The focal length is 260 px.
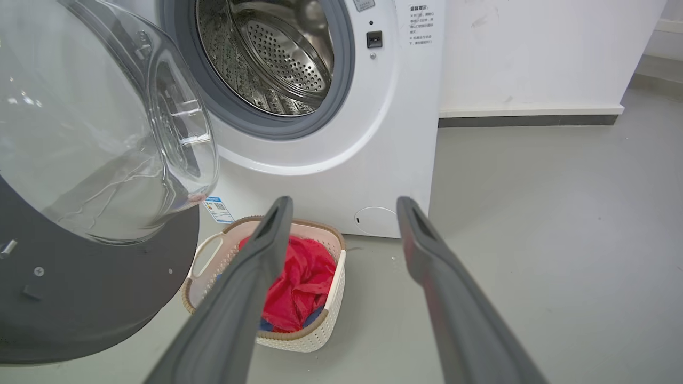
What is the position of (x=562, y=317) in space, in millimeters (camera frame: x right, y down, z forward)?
(437, 256, 490)

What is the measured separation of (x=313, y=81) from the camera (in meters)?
0.83

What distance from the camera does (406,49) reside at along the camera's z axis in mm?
365

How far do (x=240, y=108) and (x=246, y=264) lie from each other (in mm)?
565

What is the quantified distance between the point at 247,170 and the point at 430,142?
399mm

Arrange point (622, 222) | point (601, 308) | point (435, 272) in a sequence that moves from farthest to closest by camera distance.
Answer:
point (622, 222), point (601, 308), point (435, 272)

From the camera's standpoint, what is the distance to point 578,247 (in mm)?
590

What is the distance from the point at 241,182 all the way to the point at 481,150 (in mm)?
791

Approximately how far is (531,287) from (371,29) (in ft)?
1.96

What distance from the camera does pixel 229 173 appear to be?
62.3 centimetres

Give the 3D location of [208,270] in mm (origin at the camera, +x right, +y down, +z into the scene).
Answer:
(-272, 175, 544)

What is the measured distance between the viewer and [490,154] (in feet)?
2.92

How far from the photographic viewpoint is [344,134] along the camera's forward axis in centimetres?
50.2

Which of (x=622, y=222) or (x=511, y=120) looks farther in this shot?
(x=511, y=120)

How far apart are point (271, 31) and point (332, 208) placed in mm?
553

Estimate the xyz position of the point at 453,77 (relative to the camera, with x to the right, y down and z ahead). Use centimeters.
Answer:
(40.3, -38.6, 91.8)

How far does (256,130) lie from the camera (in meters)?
0.54

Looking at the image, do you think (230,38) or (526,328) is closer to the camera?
(526,328)

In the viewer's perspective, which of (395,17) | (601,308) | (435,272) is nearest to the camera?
(435,272)

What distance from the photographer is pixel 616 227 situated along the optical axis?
0.61m

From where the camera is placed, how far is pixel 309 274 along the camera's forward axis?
0.56 metres

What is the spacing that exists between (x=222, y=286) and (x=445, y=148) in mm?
994
